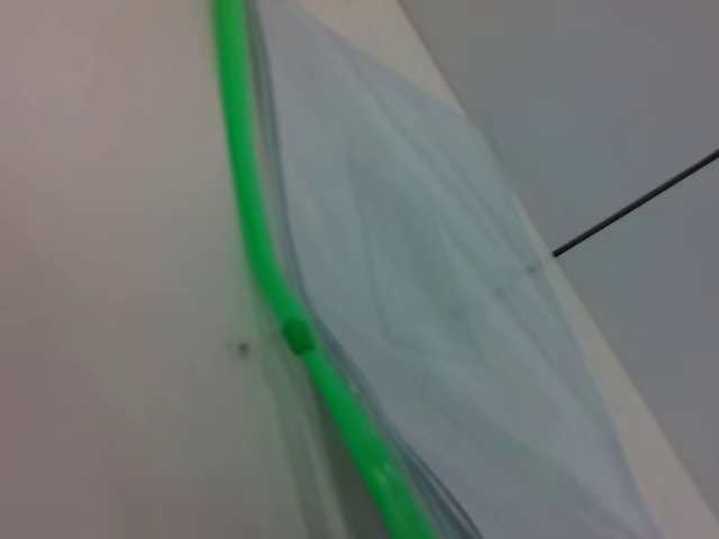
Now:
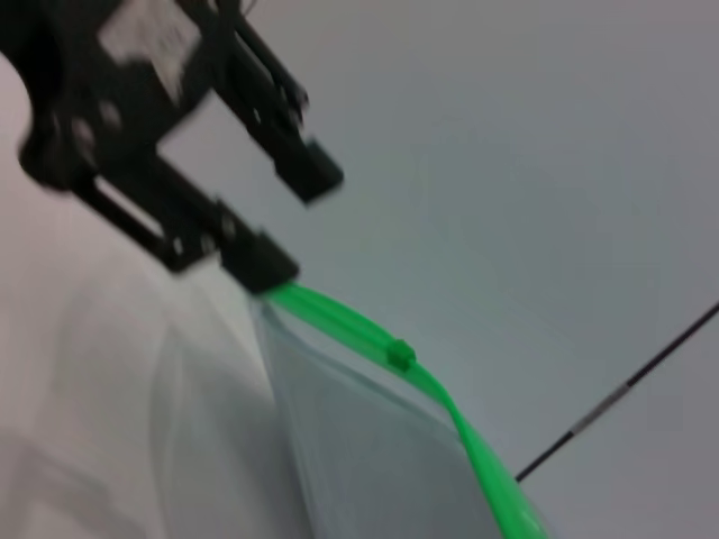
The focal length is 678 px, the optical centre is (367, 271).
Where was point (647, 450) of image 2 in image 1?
out of view
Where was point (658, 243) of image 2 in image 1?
out of view
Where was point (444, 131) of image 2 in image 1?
out of view
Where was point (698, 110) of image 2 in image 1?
out of view
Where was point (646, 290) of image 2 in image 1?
out of view
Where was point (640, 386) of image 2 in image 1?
out of view
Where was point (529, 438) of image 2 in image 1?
[670, 159]
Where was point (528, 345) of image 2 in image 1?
[693, 55]
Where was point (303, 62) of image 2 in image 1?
out of view
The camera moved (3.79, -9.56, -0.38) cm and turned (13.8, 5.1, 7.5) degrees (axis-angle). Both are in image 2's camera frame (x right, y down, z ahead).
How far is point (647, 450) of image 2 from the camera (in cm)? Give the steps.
In image 1: out of view, so can't triangulate
Depth by eye ≈ 41.7 cm
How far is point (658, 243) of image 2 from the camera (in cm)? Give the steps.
In image 1: out of view, so can't triangulate
Depth by eye ≈ 40.6 cm
